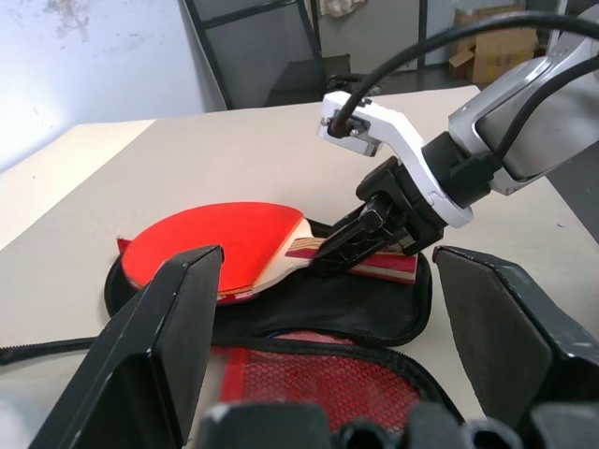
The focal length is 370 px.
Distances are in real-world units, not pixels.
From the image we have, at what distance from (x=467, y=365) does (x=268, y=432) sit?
56 mm

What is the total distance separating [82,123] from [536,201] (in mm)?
861

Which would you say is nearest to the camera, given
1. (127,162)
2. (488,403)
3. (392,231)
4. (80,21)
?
(488,403)

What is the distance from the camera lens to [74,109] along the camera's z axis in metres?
0.791

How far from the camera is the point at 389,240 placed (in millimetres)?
238

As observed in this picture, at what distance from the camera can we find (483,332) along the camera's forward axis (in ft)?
0.254

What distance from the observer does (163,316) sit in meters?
0.064

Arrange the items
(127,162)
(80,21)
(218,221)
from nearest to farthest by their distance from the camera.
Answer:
(218,221), (127,162), (80,21)

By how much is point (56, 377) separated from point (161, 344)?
0.258 meters

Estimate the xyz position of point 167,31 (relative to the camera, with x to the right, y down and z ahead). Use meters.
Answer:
(-0.410, -0.608, 1.136)

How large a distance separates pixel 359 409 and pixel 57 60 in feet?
2.929

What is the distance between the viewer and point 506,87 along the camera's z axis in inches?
7.24

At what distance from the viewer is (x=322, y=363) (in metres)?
0.226

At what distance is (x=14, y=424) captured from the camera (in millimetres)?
229

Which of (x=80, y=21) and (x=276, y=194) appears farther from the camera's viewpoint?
(x=80, y=21)

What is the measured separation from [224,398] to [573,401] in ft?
0.640

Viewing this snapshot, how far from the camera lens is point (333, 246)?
0.876 feet

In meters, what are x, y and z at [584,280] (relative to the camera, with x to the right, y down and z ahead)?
(0.206, 0.039, 0.263)

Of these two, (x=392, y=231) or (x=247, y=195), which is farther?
(x=247, y=195)

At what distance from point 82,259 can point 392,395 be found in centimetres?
31.6

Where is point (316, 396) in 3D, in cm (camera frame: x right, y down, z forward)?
(1.0, 9.8, 21.2)

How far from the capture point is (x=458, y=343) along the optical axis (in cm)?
9.0

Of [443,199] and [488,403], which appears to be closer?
[488,403]
